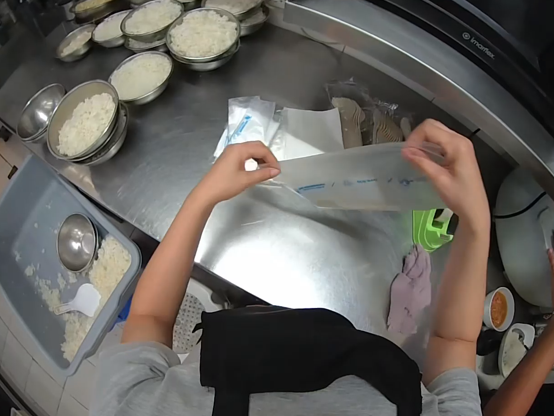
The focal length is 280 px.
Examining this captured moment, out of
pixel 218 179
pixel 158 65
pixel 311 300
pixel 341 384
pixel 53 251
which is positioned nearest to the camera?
pixel 341 384

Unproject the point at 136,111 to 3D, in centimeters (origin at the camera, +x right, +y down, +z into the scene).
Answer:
(-33.7, -24.0, 58.5)

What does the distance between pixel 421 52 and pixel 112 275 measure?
2.565ft

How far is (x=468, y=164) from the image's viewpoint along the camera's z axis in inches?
8.82

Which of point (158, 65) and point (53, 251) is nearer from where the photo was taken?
point (158, 65)

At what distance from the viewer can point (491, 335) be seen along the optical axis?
46.5 centimetres

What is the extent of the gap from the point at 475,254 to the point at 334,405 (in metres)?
0.220

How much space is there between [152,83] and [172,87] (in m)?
0.082

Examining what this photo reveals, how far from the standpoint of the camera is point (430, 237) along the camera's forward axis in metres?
0.515

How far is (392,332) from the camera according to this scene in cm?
48.1

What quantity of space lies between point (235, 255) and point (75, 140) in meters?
0.401

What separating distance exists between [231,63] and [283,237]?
1.792 ft

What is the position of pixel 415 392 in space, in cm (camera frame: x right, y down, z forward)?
(13.8, 18.1, 20.7)

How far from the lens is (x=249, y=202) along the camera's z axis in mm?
555

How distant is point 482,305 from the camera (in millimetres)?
272

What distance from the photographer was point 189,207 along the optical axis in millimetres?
354

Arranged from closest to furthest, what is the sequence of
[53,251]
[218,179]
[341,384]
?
[341,384]
[218,179]
[53,251]

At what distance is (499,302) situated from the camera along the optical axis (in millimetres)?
479

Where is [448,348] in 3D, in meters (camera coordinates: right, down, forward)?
(0.228, 0.180, 0.282)

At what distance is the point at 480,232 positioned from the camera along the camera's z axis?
0.782 ft

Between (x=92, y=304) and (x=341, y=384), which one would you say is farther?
(x=92, y=304)

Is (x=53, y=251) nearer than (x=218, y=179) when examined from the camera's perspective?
No

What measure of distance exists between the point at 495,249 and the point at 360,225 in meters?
0.396
